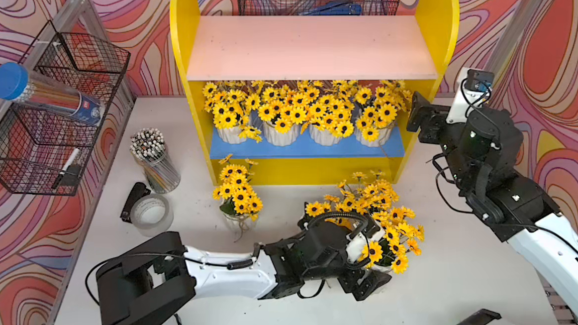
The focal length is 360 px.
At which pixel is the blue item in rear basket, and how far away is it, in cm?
(345, 6), 89.6 cm
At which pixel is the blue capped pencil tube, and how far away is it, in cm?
(15, 83), 62.5 cm
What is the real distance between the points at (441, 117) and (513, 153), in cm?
13.3
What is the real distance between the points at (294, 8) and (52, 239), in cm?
84.8
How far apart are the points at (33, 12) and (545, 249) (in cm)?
102.7
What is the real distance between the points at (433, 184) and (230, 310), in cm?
63.5
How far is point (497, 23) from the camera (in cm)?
106.0
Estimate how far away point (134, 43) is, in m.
1.094
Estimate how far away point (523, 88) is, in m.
1.039
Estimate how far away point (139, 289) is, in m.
0.466
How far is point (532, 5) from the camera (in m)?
0.977
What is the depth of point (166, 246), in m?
0.476
